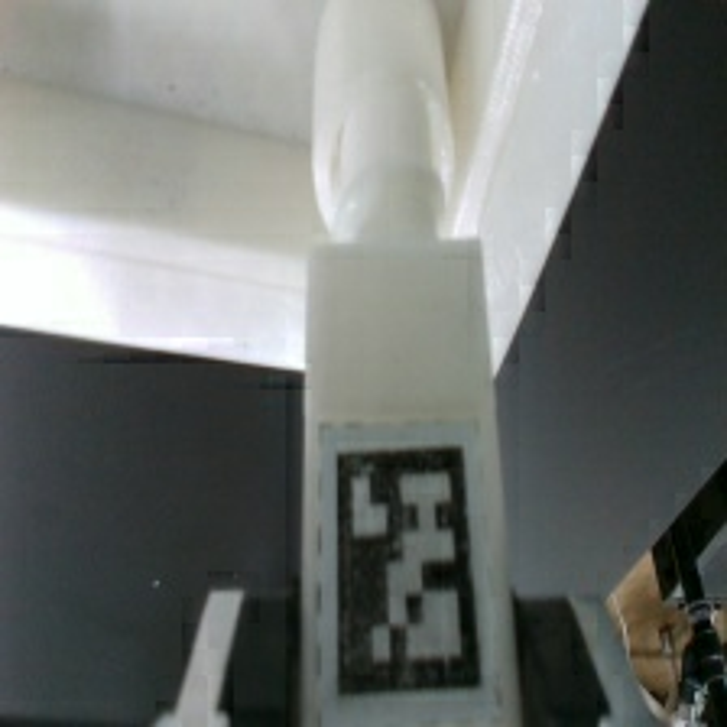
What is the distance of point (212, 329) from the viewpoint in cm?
14.0

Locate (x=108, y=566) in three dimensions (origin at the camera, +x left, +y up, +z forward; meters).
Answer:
(0.136, -0.061, 0.269)

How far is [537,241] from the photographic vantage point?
0.133 meters

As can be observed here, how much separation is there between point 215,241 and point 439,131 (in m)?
0.060

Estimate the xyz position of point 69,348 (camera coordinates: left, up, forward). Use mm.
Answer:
(109, 2, 187)

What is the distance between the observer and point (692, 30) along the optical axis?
0.138 m

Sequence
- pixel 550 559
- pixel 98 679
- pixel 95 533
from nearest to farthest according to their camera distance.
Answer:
1. pixel 95 533
2. pixel 550 559
3. pixel 98 679

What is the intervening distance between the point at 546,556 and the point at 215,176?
22.4 centimetres

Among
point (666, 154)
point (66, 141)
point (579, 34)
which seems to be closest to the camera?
point (579, 34)

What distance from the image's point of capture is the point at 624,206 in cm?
16.6

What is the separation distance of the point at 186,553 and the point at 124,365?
0.298 feet

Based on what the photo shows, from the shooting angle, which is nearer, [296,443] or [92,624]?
[296,443]

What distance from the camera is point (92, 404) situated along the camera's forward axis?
0.202m

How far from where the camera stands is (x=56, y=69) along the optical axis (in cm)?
13.1

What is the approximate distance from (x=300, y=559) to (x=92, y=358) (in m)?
0.122

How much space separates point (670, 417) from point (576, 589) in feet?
0.346

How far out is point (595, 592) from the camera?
32.0 cm

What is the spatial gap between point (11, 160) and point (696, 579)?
74.4 cm

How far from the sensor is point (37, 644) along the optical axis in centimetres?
31.3

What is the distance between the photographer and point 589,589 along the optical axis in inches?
12.17

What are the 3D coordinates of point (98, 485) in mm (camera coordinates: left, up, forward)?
(121, -32, 231)

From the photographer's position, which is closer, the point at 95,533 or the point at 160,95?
the point at 160,95

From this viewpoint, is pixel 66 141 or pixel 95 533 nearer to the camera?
pixel 66 141
